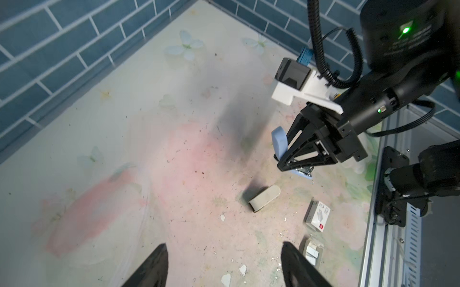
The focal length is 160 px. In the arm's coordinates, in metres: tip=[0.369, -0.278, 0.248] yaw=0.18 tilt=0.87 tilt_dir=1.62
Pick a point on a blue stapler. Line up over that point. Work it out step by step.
Blue stapler: at (279, 141)
Spot straight below the gripper: (202, 234)
Offset right in the image: about 0.099 m
Offset up in the image: about 0.118 m
Image right, in the arm's axes = (cos(yaw), sin(yaw)) = (cos(0.18), sin(0.18)) = (0.984, 0.179)
Image up, in the arm's axes = (-sin(yaw), cos(yaw)) = (-0.179, 0.984)
Move = offset right * image right + offset up * image up = 0.099 * (0.984, 0.179) + 0.118 * (-0.179, 0.984) = (0.076, 0.134) m
Goal = tip + move = (0.369, -0.278) + (0.076, 0.134) = (0.445, -0.144) m
Length of the move = sqrt(0.076^2 + 0.134^2) = 0.154 m
Lined up before moving (within 0.02 m)? 0.154 >= 0.02, so no
